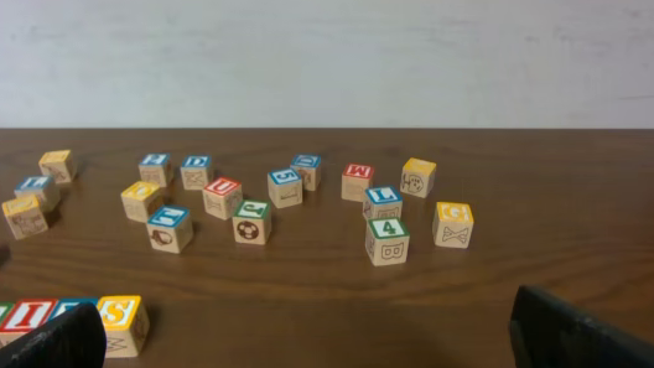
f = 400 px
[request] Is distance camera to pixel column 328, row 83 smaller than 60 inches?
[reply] yes
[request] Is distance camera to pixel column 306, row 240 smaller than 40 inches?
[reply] yes
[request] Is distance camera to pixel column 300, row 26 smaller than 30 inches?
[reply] yes
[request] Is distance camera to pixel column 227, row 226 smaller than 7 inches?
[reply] no
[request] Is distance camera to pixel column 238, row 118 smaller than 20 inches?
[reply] no
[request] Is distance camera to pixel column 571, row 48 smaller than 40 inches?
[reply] yes
